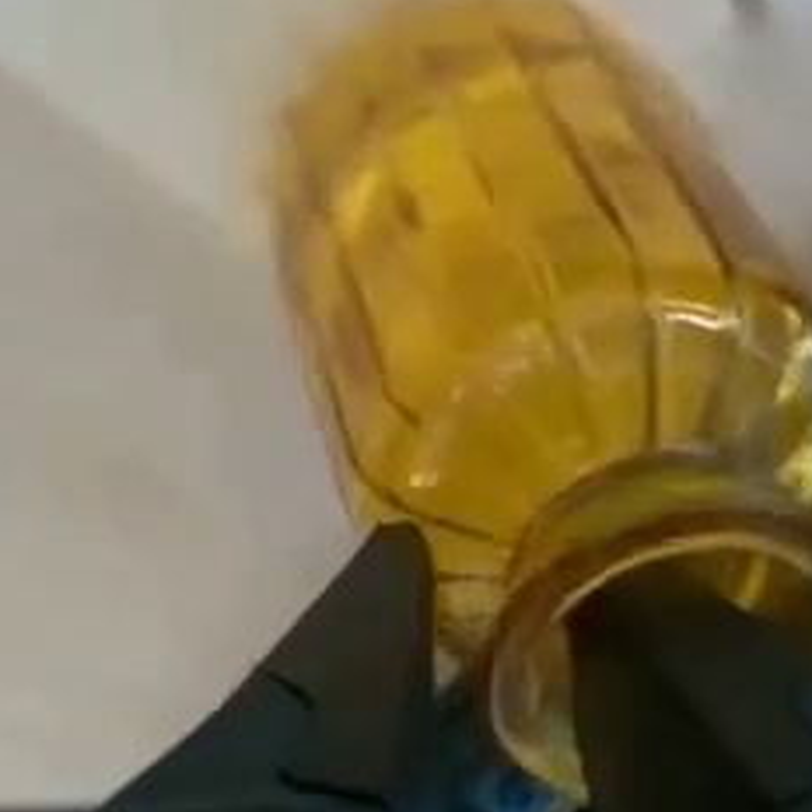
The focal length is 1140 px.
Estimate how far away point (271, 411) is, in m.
0.200
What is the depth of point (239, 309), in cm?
19.1
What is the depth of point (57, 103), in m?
0.171
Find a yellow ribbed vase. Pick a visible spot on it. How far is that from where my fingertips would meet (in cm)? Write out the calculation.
Where the fingertips would meet: pixel (489, 588), depth: about 10.9 cm
Yellow ribbed vase: pixel (540, 372), depth: about 10.7 cm
Ahead = object depth - fingertip depth = 10.7 - 10.9 = -0.2 cm
Right of the fingertips: about 0.5 cm
Down from the fingertips: about -2.1 cm
Straight-line distance = sqrt(ahead^2 + right^2 + down^2) = sqrt((-0.2)^2 + 0.5^2 + (-2.1)^2) = 2.2 cm
